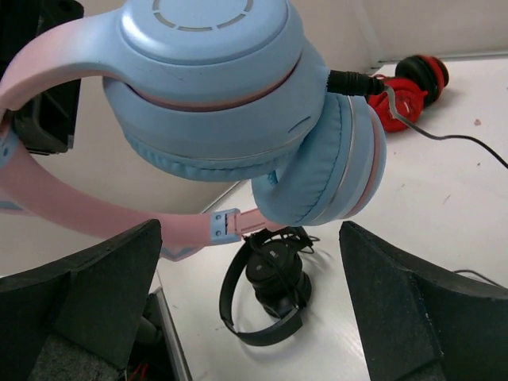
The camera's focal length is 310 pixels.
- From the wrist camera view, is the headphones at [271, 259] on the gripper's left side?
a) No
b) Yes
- a)
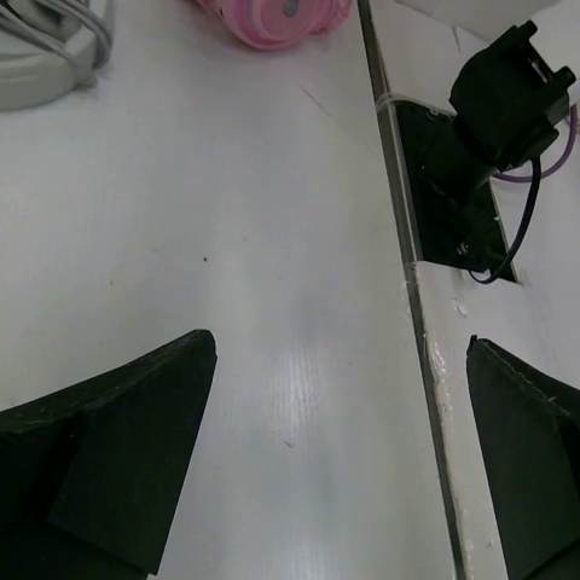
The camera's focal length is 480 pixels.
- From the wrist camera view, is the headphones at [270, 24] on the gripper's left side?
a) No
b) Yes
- b)
